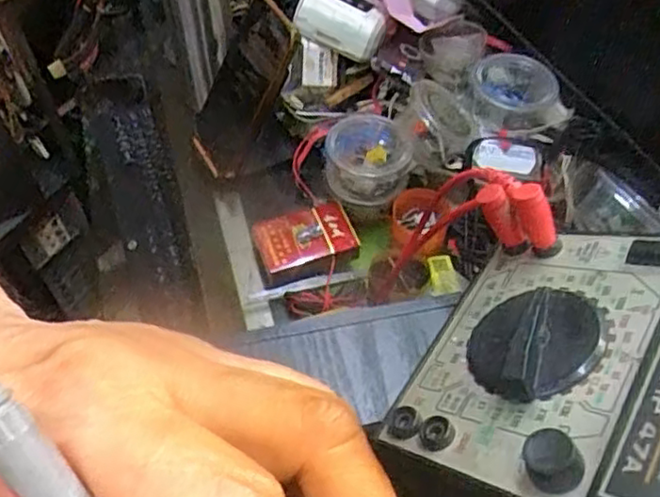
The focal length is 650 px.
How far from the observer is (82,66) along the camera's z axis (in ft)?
3.149

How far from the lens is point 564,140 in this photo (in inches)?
23.55

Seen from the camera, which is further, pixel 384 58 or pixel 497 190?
pixel 384 58

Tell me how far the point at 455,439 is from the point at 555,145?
461 mm

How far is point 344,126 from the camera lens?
632mm

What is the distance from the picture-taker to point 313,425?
143mm

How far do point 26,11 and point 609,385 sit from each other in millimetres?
1021

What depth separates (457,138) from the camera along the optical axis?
55.7cm

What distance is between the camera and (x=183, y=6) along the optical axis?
637 mm

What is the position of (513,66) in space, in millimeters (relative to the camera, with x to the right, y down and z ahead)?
(173, -171, 612)

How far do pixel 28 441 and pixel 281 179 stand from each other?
55.4 cm

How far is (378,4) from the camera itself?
0.615 metres

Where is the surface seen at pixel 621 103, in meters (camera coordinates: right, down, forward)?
(0.245, -0.121, 0.545)

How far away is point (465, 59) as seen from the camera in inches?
23.35

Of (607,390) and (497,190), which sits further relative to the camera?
(497,190)

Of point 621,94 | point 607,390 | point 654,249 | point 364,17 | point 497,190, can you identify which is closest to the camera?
point 607,390

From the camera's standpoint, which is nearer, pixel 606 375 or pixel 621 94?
pixel 606 375

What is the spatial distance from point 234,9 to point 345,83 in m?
0.140

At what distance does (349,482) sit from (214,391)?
3.6 centimetres

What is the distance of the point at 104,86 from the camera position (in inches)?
37.28

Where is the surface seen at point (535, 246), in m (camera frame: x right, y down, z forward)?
(0.078, -0.001, 0.248)

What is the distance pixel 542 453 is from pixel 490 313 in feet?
0.225

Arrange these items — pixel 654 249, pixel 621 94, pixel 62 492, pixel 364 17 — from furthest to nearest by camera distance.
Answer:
pixel 364 17 → pixel 621 94 → pixel 654 249 → pixel 62 492
